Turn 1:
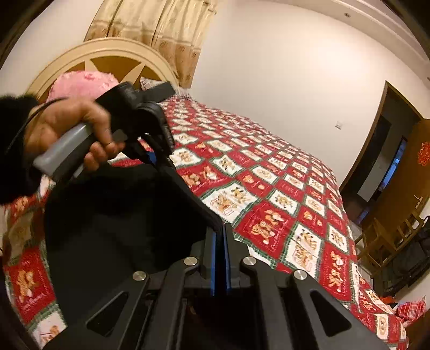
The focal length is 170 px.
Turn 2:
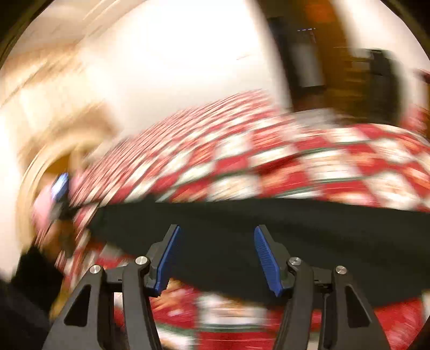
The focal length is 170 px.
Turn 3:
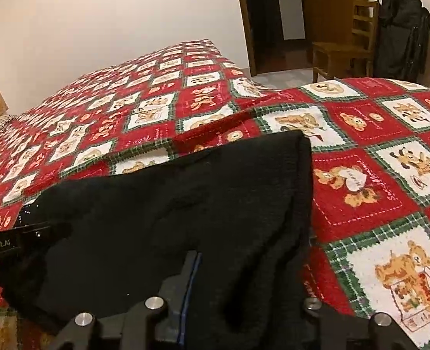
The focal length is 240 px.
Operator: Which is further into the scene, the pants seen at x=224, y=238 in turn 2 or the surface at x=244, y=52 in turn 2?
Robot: surface at x=244, y=52 in turn 2
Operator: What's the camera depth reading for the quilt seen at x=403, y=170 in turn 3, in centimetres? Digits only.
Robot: 17.2
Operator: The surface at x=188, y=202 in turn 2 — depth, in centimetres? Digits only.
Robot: 31.0
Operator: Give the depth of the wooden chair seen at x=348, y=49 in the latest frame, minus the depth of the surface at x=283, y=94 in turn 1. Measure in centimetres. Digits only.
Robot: -38.0
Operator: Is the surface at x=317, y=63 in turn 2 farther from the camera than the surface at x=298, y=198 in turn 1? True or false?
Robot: true
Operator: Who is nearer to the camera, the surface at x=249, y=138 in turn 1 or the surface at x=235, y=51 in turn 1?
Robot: surface at x=249, y=138 in turn 1
